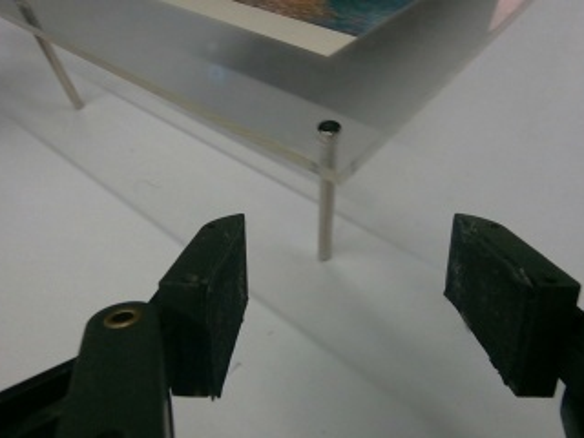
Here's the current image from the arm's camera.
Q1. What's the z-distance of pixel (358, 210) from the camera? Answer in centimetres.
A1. approx. 19.0 centimetres

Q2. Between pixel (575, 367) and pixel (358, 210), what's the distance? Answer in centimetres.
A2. approx. 13.0 centimetres

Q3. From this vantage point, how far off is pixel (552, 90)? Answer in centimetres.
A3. approx. 21.0 centimetres

